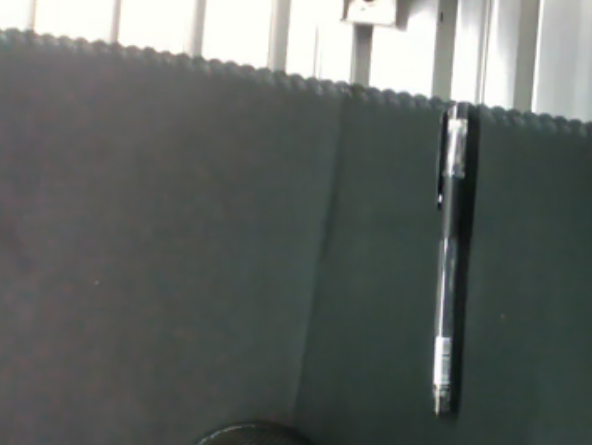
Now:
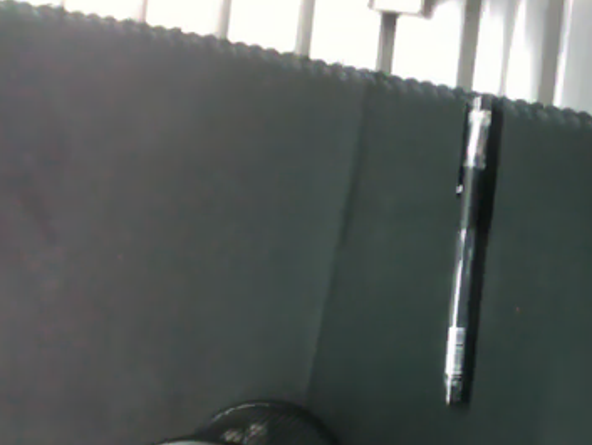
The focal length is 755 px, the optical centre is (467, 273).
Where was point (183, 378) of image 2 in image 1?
[169, 401]
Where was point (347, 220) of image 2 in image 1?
[329, 234]
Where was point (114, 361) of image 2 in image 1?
[98, 387]
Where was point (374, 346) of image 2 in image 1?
[361, 359]
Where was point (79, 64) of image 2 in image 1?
[49, 88]
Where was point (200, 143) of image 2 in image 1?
[176, 162]
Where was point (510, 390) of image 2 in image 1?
[499, 397]
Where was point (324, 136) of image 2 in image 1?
[302, 151]
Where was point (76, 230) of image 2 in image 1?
[53, 256]
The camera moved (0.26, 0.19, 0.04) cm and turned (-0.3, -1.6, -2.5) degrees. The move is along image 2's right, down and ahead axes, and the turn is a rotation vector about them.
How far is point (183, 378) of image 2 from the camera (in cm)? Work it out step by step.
Match in image 1: (169, 401)
Lens distortion: small
With the camera's turn undone = (169, 401) rotated by (0.3, 1.6, 2.5) degrees = (188, 383)
Parallax in x = 188 - 183 = 5 px, too small to triangulate
Depth ~ 36.2 cm
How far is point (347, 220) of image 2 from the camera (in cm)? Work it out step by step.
Match in image 1: (329, 234)
Lens distortion: small
With the camera's turn undone = (329, 234) rotated by (0.3, 1.6, 2.5) degrees = (353, 225)
Parallax in x = 353 - 347 = 6 px, too small to triangulate
Depth ~ 36.5 cm
